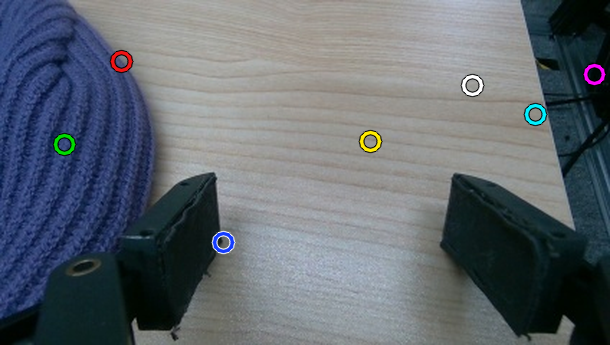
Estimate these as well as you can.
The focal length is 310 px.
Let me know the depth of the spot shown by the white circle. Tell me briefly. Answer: About 5.3 in.
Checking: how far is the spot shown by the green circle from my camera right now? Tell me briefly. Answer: I'd estimate 4.3 in.
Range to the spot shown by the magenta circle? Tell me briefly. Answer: It's roughly 41.1 in from the lens.
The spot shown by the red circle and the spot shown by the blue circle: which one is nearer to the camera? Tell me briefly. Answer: Going with the spot shown by the blue circle.
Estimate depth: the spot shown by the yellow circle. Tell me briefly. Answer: Looks like 4.8 in.
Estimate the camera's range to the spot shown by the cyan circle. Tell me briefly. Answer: 5.1 in from the camera.
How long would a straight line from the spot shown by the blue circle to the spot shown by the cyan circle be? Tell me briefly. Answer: It comes to 5.3 in.
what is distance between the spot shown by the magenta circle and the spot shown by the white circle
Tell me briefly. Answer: roughly 51.7 in
